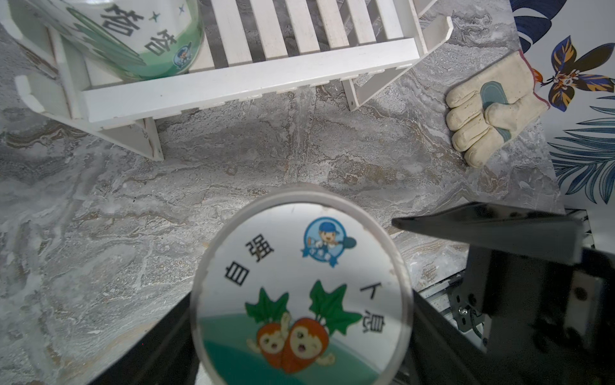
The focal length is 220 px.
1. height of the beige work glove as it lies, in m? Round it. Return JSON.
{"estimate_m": 0.02}
